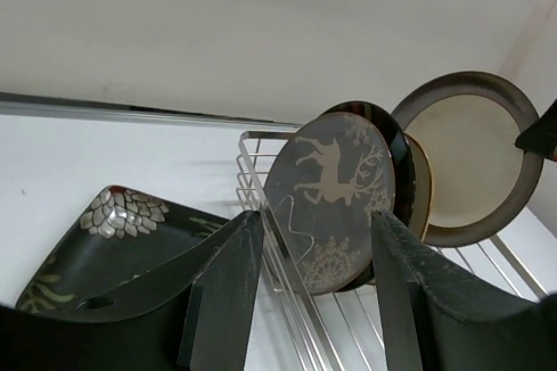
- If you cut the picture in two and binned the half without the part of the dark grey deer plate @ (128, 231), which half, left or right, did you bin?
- right
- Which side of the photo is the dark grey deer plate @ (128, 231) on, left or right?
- left
